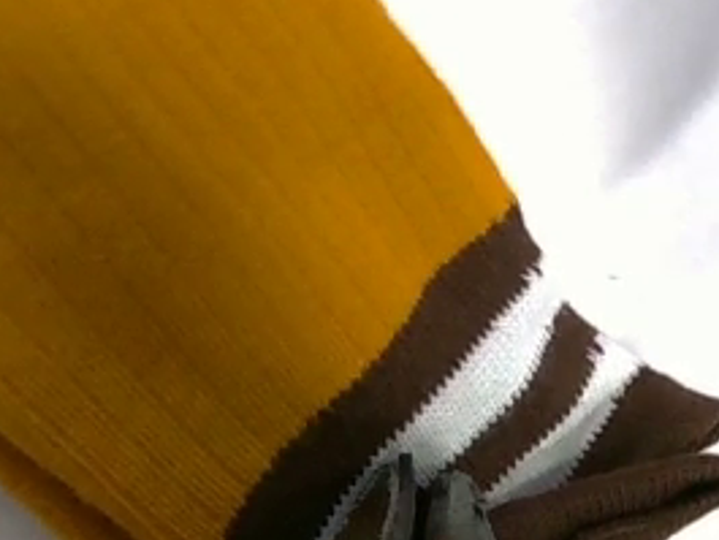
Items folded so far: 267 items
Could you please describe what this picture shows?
It shows a close-up of a mustard-yellow ribbed knit item with brown and white stripes, lying on a white surface, with the gripper at the bottom edge.
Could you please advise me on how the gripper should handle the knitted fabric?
Grip a fold of the fabric gently and lift it slowly so that the knit doesn't snag or stretch.
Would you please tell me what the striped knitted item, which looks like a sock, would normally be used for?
If it is a sock, it is worn on the foot to keep it warm and comfortable.
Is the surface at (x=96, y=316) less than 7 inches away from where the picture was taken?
Yes
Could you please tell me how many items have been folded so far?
267 items
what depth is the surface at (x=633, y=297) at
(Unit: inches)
7.4 inches
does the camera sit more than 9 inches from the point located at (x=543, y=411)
No
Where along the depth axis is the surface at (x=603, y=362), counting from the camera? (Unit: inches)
6.7 inches
